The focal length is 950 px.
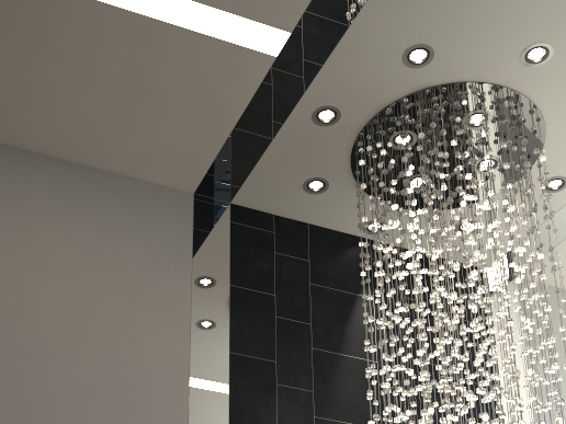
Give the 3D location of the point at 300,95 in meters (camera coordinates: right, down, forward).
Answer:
(0.09, -0.72, 6.62)

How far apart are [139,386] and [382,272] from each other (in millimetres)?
1760

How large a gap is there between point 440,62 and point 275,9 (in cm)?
112

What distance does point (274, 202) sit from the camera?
7479 millimetres

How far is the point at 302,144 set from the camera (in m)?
6.98

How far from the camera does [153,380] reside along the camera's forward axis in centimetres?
628

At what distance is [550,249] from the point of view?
6613 millimetres

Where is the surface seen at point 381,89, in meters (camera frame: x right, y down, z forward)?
(0.61, -0.74, 6.61)

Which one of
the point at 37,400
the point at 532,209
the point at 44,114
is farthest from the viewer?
the point at 44,114

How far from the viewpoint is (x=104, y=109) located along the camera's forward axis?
261 inches

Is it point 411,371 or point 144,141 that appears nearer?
point 411,371

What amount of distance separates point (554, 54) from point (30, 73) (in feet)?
10.7

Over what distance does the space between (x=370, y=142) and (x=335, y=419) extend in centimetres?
192

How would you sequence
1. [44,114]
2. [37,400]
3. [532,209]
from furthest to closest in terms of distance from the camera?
[44,114]
[532,209]
[37,400]

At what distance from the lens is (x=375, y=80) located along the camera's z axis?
6.55 metres

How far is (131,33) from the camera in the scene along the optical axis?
242 inches

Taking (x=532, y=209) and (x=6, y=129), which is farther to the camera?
(x=6, y=129)

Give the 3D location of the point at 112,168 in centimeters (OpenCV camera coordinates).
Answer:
(-124, -32, 709)

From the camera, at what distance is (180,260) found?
695 cm

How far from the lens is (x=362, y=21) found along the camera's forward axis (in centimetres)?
617

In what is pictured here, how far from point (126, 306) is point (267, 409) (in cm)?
121

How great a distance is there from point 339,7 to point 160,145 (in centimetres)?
159

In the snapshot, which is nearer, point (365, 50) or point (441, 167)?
point (365, 50)
